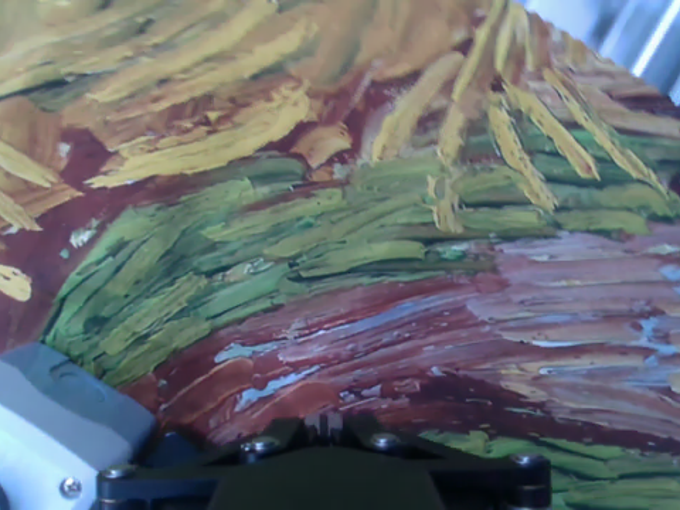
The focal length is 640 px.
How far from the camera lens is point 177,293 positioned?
0.292 m

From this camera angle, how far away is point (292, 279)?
0.292 metres

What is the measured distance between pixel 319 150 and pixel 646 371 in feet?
0.593

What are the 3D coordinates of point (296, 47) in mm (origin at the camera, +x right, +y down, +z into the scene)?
(-19, -93, 287)

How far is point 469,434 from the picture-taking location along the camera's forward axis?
11.70 inches

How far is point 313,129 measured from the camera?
0.947 ft

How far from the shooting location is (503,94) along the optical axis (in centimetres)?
28.9

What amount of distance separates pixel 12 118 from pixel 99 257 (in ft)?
0.239

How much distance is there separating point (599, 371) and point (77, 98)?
26.7 centimetres

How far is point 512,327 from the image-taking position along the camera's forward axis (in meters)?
0.295

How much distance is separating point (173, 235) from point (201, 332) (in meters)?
0.046

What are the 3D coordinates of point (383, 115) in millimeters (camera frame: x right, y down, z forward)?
(20, -63, 289)

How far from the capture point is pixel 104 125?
28.6cm

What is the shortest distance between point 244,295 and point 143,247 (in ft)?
0.164

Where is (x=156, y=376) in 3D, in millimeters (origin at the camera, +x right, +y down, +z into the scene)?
(-84, 56, 294)

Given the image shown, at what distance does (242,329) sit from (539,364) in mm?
137

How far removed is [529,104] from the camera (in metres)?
0.290

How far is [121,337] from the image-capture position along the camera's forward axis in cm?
29.3
